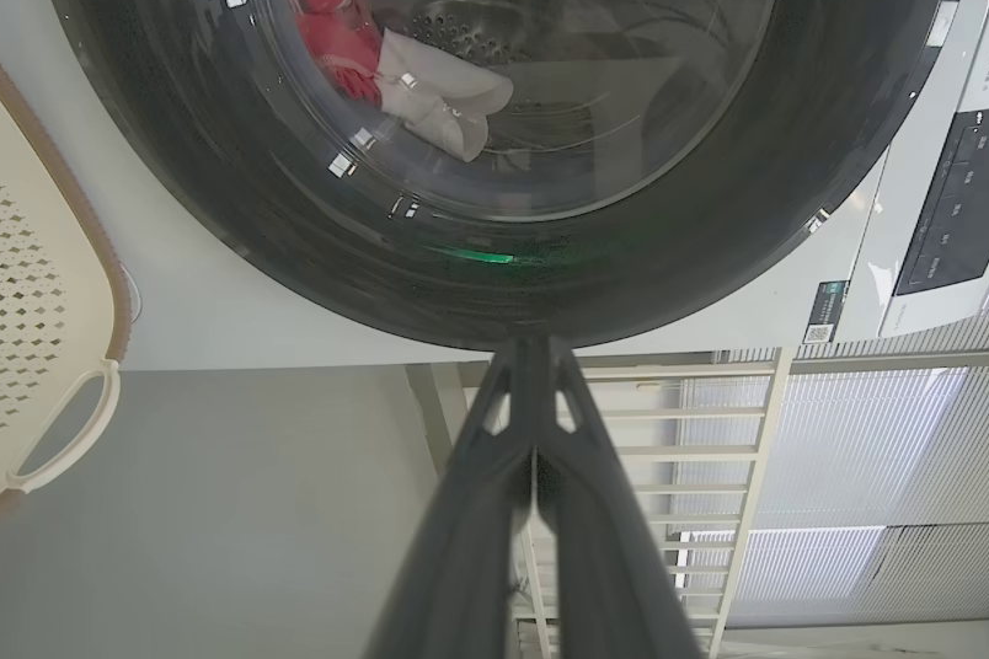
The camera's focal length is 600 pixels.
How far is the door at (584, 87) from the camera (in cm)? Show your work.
True span ≈ 48.1 cm
Edges: (95, 87), (921, 87)
Apparent span = 921 − 95 = 826 px
Depth = focal length × true span ÷ apparent span = 600 × 48.1 ÷ 826 = 34.9 cm
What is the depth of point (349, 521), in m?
1.222
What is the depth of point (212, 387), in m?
0.809
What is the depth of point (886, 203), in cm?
43.2
